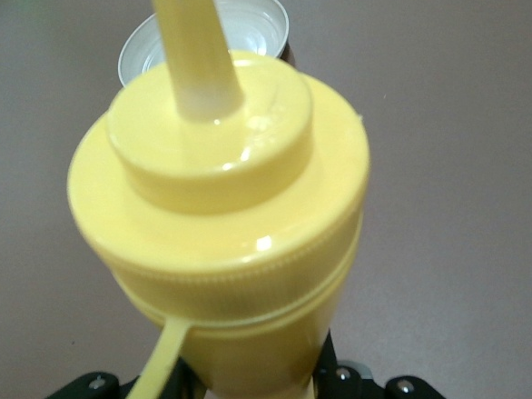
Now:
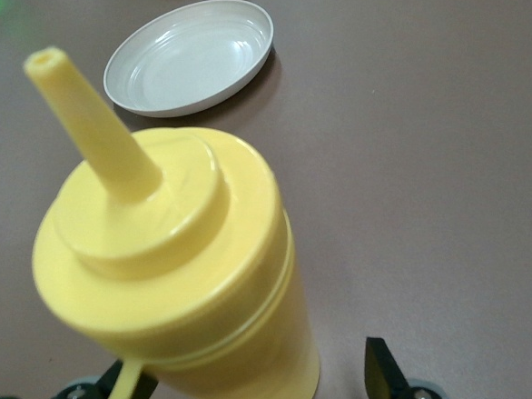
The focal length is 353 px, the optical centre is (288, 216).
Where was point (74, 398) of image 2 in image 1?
on the gripper
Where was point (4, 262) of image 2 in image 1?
[23, 245]
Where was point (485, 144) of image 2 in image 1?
[489, 158]
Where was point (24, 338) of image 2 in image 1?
[46, 320]
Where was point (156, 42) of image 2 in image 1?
hidden
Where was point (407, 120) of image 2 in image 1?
[416, 129]
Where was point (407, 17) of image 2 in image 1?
[422, 20]
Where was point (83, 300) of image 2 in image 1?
moved
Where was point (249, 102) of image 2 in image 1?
hidden
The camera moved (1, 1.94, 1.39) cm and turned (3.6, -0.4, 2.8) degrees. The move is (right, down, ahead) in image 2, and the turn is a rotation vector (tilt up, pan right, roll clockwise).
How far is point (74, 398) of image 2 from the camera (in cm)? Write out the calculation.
In image 1: it moves with the camera, so can't triangulate
Estimated depth ≈ 10.2 cm
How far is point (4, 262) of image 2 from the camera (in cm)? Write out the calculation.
In image 1: (23, 245)
Lens distortion: small
Corrected for the turn = (23, 245) rotated by (-3.6, 0.4, -2.8) degrees = (27, 280)
Parallax in x = 27 - 4 = 23 px
Pixels from centre = 27 - 288 = -261 px
Depth = (focal length · move right - pixels from centre · move ahead) / parallax = (353 · 1 - (-261) · 1.39) / 23 = (353 - (-362.79)) / 23 = 715.79 / 23 = 31.1 cm
